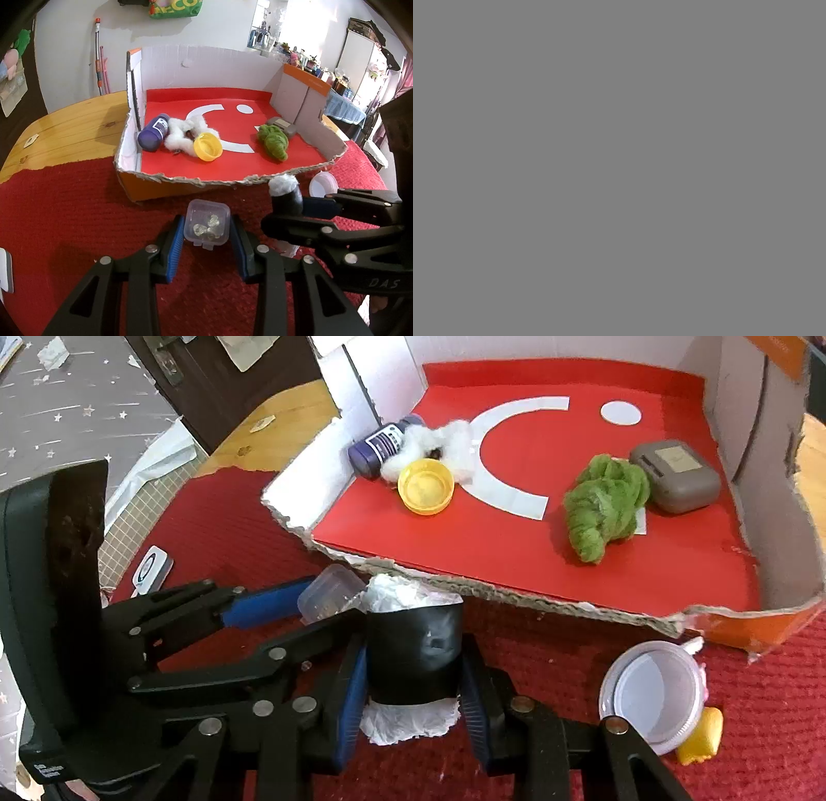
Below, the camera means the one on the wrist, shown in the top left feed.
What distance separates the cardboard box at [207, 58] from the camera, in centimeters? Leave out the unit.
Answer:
21.6
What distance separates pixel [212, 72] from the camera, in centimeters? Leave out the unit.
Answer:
23.8
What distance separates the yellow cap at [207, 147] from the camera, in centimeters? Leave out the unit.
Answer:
16.4
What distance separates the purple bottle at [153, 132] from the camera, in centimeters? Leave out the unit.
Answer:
15.5
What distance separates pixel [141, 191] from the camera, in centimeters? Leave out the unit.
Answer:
11.6
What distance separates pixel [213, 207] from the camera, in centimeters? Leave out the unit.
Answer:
12.3
